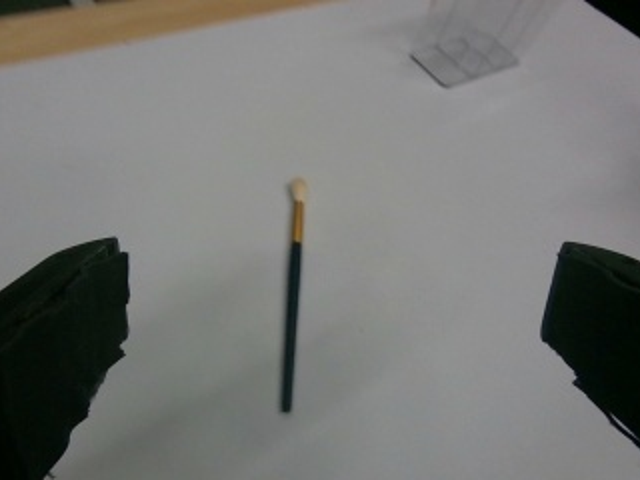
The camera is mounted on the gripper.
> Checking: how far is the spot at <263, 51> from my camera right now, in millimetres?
roughly 412 mm
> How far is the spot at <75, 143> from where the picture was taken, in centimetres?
roughly 30.6 cm
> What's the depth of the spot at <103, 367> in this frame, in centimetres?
roughly 7.6 cm
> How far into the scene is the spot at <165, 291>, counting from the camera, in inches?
roughly 10.3 in
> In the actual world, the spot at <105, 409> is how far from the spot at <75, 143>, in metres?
roughly 0.193 m
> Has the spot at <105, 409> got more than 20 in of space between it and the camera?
no
